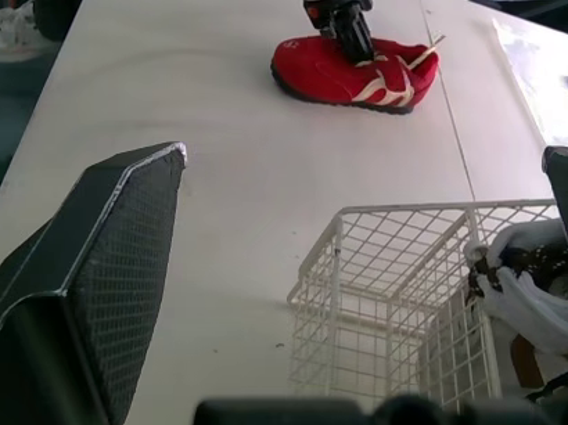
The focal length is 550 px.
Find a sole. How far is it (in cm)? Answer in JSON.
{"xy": [281, 85], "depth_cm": 50.5}
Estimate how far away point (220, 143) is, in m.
0.442
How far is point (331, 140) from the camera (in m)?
0.490
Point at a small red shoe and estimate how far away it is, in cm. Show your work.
Pixel: (312, 71)
Edge pixels: (273, 61), (431, 82)
Span in the image = √((431 − 273)² + (82 − 61)²) = 159 px
Real span ≈ 15.4 cm
Depth = focal length × real span ÷ span in the image = 550 × 15.4 ÷ 159 = 53.3 cm
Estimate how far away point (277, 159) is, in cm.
45.3
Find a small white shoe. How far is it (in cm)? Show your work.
Pixel: (4, 38)
Edge pixels: (0, 9), (17, 61)
Span in the image = √((17 − 0)² + (61 − 9)²) = 55 px
Real span ≈ 10.5 cm
Depth = focal length × real span ÷ span in the image = 550 × 10.5 ÷ 55 = 105.0 cm
